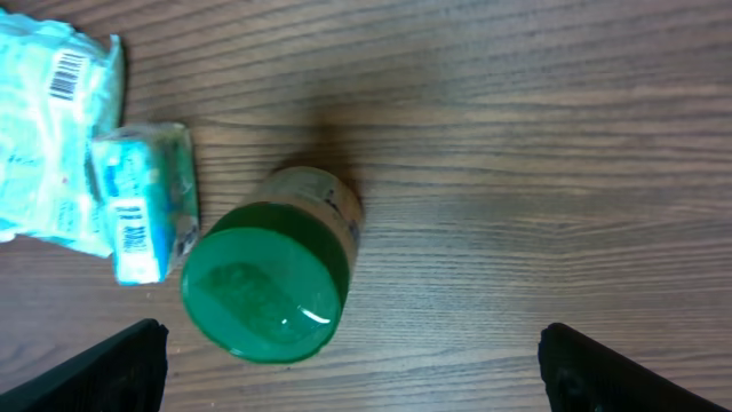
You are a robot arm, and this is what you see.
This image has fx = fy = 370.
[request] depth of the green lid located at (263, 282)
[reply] 14.2 cm.
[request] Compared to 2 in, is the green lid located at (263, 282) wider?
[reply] Yes.
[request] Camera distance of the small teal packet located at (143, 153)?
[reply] 16.8 cm.
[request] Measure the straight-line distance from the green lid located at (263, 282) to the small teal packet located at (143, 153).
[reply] 8.6 cm.
